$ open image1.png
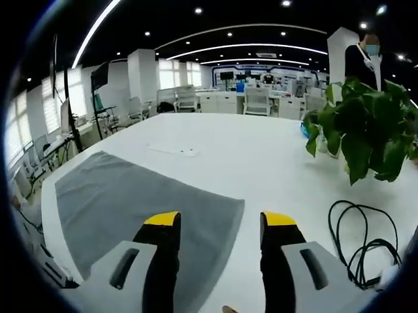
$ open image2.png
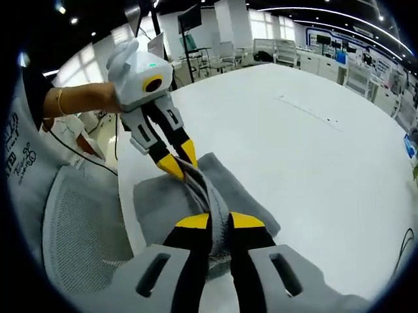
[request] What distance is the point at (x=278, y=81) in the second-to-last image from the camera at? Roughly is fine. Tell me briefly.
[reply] I'd estimate 527cm.
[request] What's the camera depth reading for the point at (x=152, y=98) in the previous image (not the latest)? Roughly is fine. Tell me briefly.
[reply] I'd say 410cm.
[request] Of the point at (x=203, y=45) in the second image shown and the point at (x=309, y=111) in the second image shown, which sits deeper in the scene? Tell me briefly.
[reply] My answer is the point at (x=203, y=45) in the second image shown.
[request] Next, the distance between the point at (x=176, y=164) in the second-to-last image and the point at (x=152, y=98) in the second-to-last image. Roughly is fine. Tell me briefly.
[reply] Roughly 462cm in a straight line.
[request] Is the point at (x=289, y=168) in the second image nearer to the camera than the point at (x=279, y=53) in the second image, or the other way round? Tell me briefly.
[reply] The point at (x=289, y=168) in the second image.
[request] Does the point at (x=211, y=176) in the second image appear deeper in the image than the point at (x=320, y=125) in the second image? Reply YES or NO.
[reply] NO
